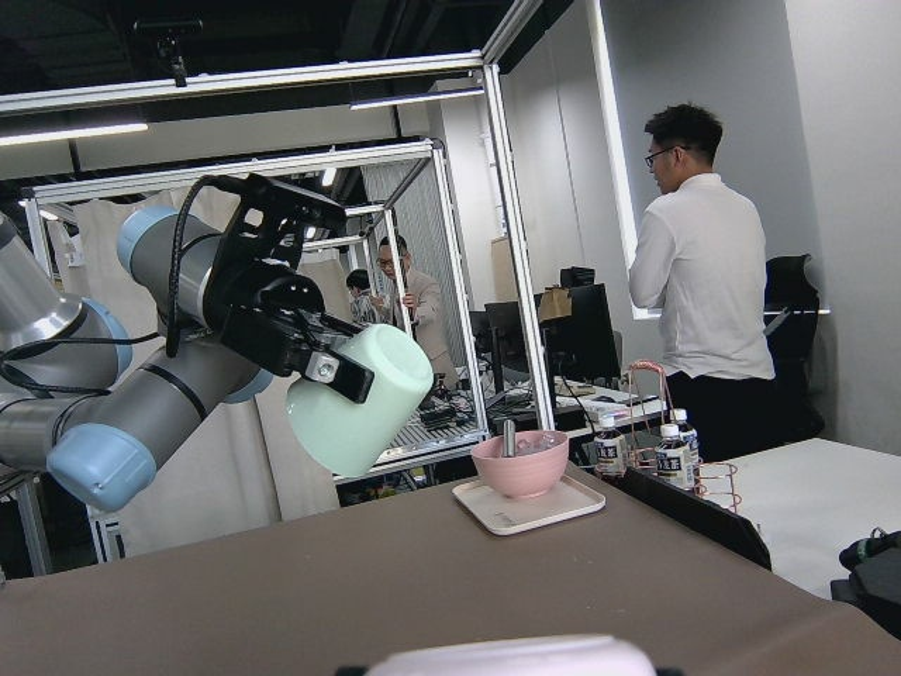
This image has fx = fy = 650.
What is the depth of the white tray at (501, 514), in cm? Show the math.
True size ≈ 26.3 cm
Opposite edges: (467, 508), (603, 502)
Size in pixels = √((603 - 467)² + (508 - 502)²) = 136 px
Distance from the camera = focal length × true size / size in pixels = 650 × 26.3 / 136 = 125.7 cm
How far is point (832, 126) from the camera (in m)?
2.877
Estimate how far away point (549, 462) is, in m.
1.233
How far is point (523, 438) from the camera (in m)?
1.379
